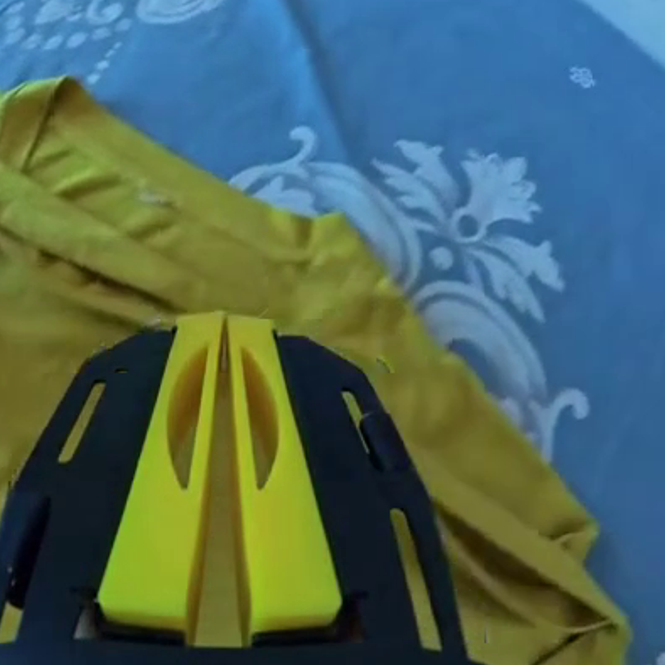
> Tell me the distance from the viewpoint to point 525,61. Roughly is fine.
approx. 50 cm
> Could you check if point 569,194 is closer to the camera than 20 cm? (Y/N)
N
> Estimate the distance from the camera to point 297,220. Roughly is fine.
approx. 39 cm
> Where along the depth axis is point 515,573, counting from the camera? Roughly is fine.
approx. 32 cm
> Please report the distance between the lens and point 41,105. Roughly is fine.
approx. 38 cm
> distance camera point 645,375
Roughly is fine.
approx. 40 cm
> Point 129,211 — depth? Roughly is fine.
approx. 37 cm
